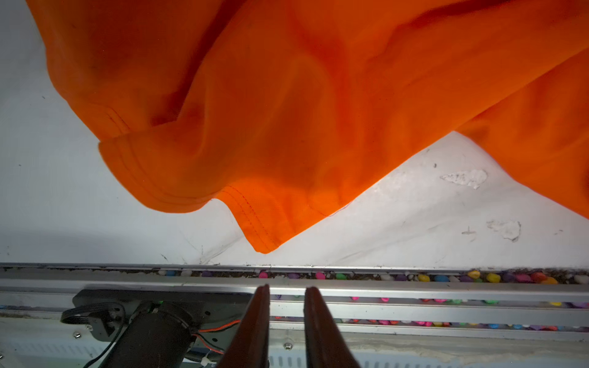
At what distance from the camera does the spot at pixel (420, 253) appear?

17.5 cm

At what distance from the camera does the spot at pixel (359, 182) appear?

14.4 cm

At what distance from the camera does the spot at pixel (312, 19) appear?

10.2 cm

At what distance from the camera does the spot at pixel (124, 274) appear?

21.8 cm

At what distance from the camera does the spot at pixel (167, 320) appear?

20.2 cm

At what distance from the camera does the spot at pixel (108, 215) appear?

18.4 cm

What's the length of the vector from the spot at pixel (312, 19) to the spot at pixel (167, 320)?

26.1 cm

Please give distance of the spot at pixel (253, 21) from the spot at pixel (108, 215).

19.6 cm

